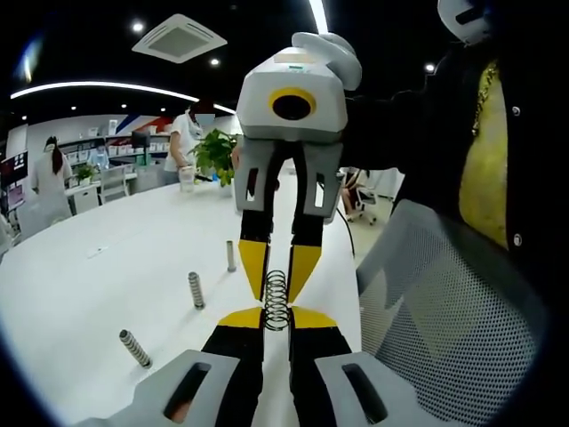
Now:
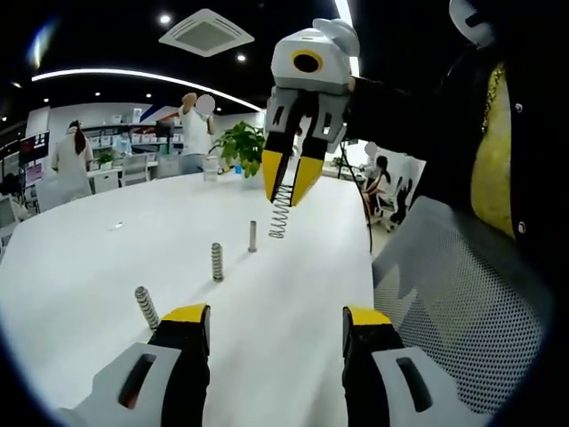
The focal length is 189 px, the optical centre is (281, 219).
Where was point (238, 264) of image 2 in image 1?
[219, 286]
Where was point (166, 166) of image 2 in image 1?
[144, 178]
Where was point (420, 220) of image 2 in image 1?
[404, 225]
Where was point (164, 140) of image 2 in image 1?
[141, 150]
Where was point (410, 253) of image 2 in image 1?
[395, 261]
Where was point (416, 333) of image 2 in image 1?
[401, 344]
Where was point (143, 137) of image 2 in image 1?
[120, 149]
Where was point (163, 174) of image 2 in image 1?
[141, 187]
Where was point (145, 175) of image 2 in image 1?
[124, 189]
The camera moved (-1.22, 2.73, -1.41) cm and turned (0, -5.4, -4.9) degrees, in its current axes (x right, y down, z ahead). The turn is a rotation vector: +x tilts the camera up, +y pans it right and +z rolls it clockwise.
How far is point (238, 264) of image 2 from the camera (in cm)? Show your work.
In image 1: (219, 286)
Lens distortion: too large to triangulate
Depth ≈ 30.0 cm
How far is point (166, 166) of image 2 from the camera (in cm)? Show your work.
In image 1: (144, 178)
Lens distortion: too large to triangulate
Depth ≈ 261.0 cm
